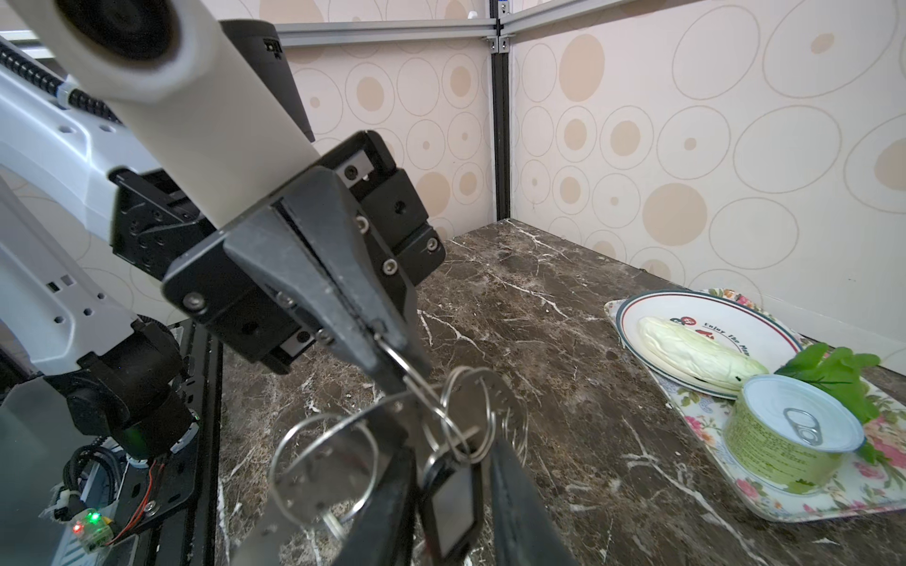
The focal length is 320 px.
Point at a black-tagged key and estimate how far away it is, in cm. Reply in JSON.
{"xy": [451, 502], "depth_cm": 6.9}
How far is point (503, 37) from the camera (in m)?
0.730
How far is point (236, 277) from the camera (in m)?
0.118
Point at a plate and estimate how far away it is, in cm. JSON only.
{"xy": [728, 323], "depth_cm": 44.2}
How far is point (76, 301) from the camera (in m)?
0.279
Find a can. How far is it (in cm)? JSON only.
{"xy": [791, 431], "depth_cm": 26.4}
